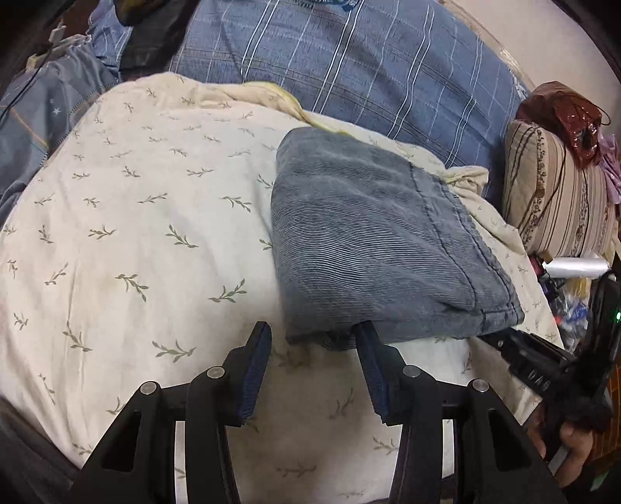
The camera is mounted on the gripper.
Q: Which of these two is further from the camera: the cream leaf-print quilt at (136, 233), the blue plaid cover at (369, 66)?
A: The blue plaid cover, it's more distant.
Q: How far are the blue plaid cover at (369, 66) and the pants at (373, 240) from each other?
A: They're about 395 millimetres apart.
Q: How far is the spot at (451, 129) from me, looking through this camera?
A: I'd say 398 millimetres.
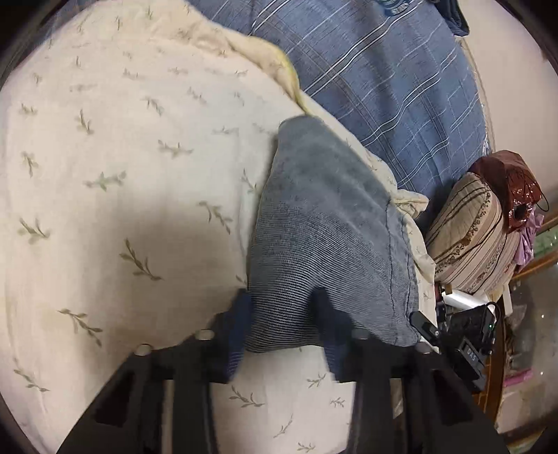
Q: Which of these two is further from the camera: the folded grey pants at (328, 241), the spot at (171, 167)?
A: The folded grey pants at (328, 241), it's more distant.
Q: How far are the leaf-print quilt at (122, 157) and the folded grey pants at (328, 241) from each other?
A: They're about 145 millimetres apart.
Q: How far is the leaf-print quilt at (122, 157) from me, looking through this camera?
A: I'd say 97 millimetres.
